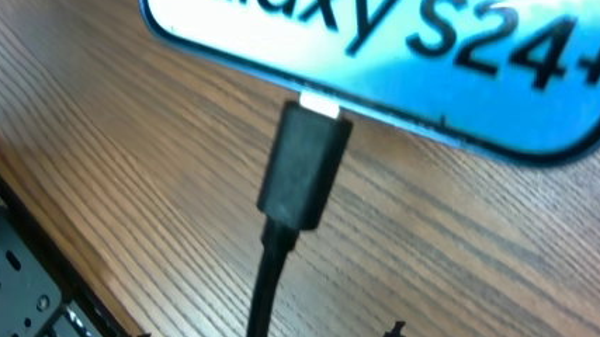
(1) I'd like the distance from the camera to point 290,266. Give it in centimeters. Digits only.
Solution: 25.5
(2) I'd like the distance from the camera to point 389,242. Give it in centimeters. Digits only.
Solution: 24.2
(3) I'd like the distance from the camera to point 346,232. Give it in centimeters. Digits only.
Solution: 24.9
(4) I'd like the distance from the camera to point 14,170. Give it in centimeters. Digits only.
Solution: 31.4
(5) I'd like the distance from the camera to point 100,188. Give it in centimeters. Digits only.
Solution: 29.3
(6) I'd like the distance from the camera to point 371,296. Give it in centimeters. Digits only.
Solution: 24.3
